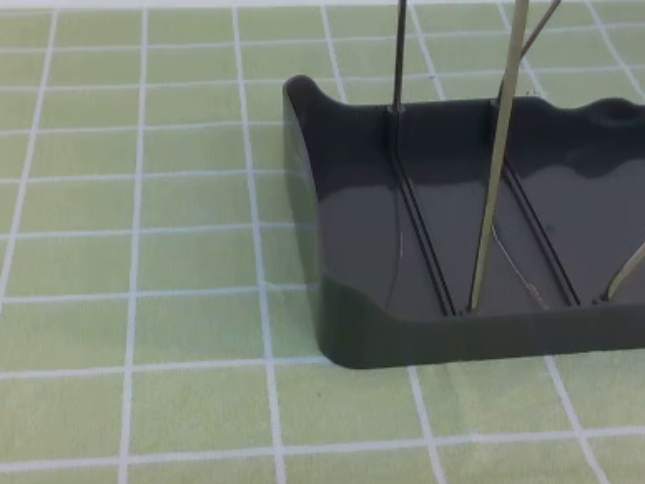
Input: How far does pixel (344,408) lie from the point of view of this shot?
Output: 34.4cm.
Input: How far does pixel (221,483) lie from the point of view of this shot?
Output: 31.6cm.
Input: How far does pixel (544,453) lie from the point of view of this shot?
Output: 33.1cm.
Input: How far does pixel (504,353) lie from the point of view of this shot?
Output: 36.4cm.
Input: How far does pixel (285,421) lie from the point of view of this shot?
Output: 33.8cm.
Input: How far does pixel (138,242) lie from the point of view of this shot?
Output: 42.0cm.
